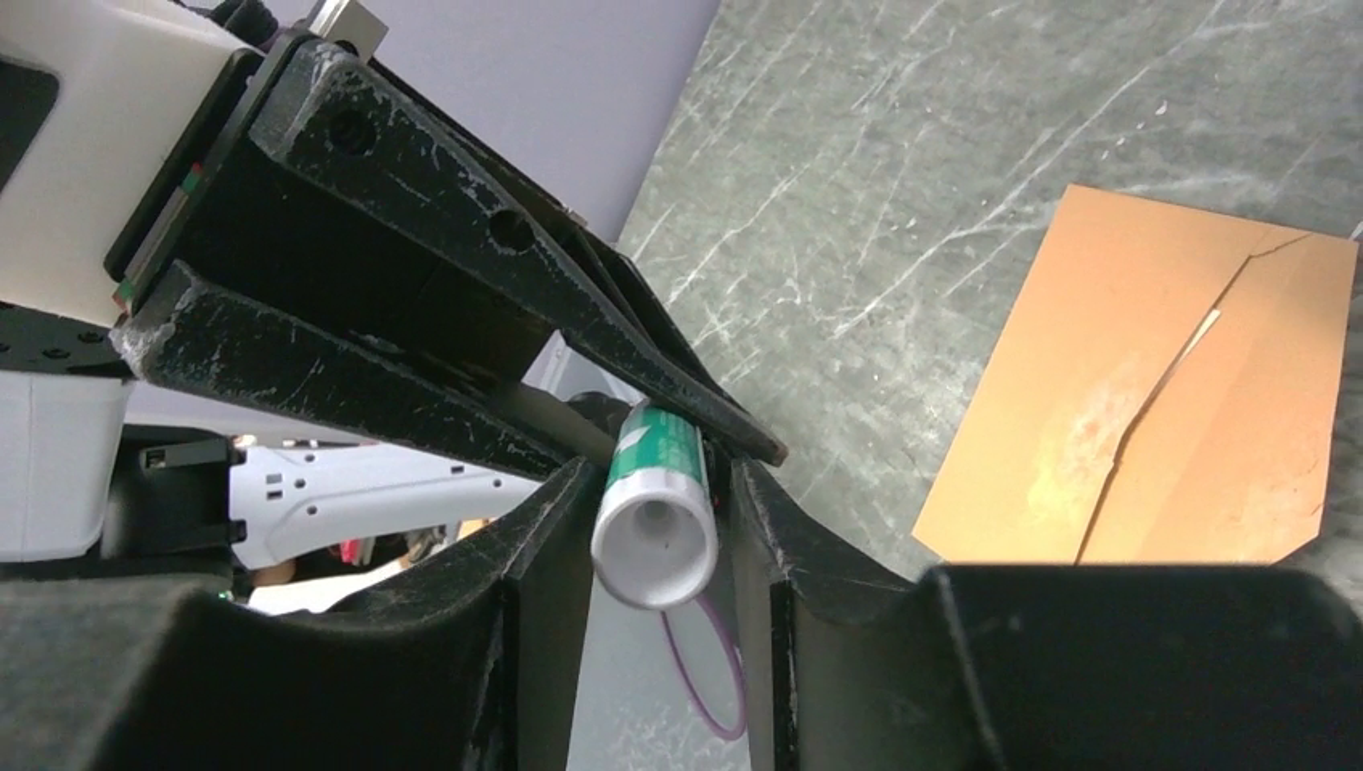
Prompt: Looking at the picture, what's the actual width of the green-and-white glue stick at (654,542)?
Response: 20 mm

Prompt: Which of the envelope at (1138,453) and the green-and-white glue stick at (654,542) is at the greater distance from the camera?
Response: The envelope

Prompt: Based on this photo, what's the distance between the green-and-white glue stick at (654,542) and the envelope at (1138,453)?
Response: 307 mm

